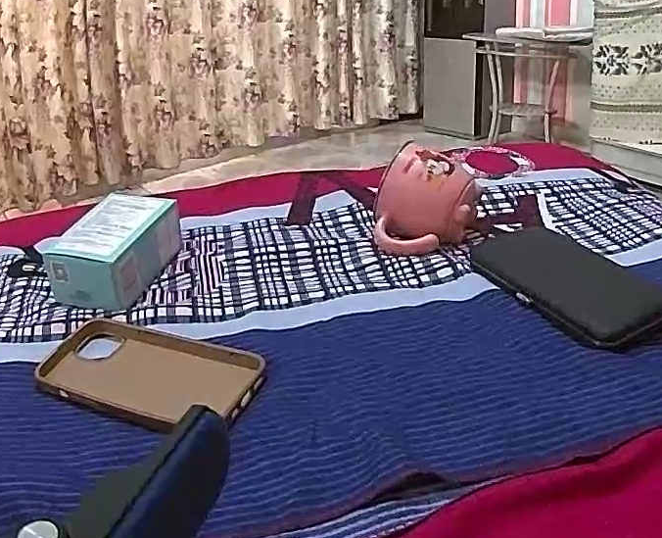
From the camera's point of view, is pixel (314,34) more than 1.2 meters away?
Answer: Yes.
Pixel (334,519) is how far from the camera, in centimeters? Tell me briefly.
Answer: Relative to the camera, pixel (334,519) sits at a depth of 25.5 centimeters.
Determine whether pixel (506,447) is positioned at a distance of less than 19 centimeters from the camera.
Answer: No.
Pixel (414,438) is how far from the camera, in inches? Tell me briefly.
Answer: Along the camera's viewing axis, pixel (414,438) is 11.6 inches out.
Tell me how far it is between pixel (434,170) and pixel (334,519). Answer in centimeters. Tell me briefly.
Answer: The segment joining pixel (434,170) and pixel (334,519) has a length of 30.9 centimeters.
